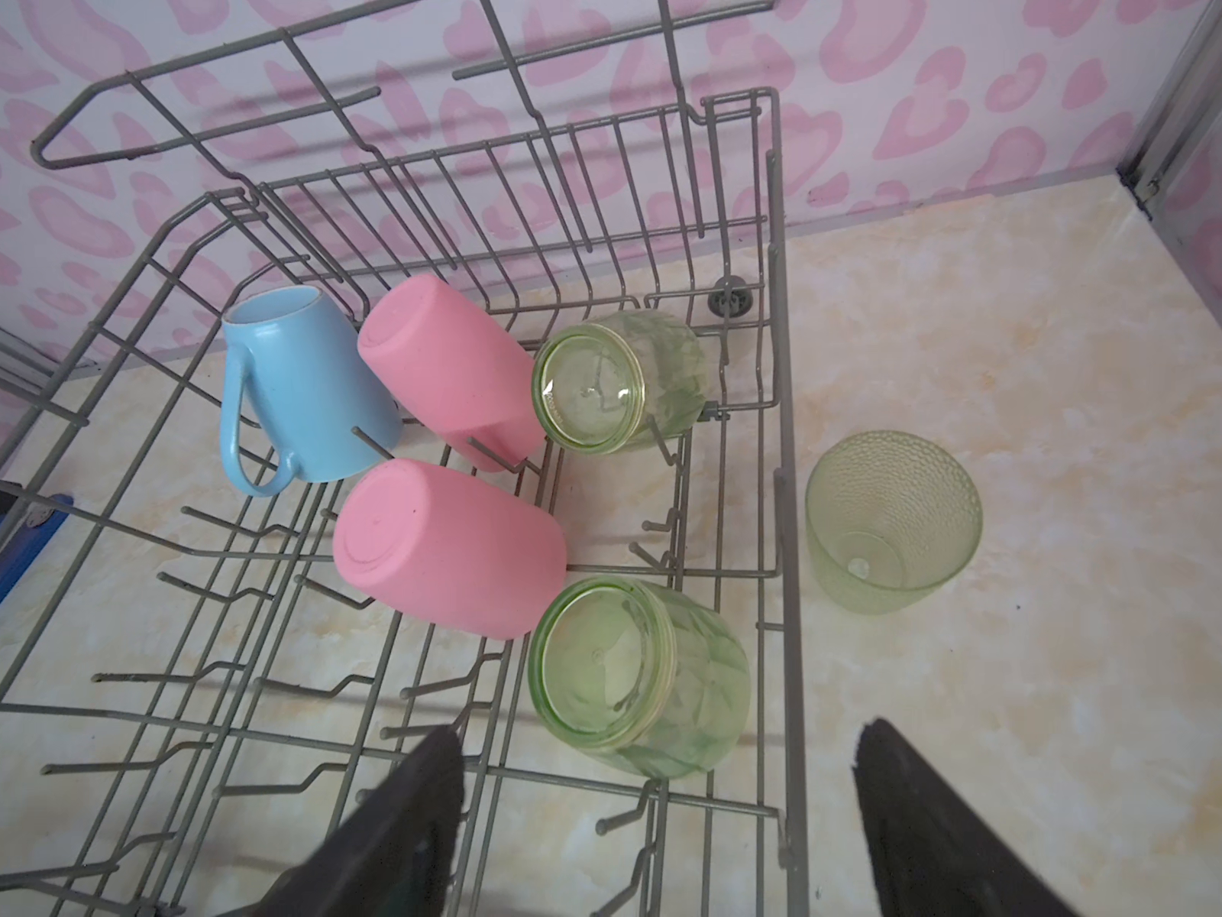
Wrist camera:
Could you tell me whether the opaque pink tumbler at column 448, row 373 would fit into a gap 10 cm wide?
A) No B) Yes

B

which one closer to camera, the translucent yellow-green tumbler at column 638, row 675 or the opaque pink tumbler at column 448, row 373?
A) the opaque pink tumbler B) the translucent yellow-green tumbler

B

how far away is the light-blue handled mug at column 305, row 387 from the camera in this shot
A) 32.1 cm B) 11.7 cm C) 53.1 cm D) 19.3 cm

A

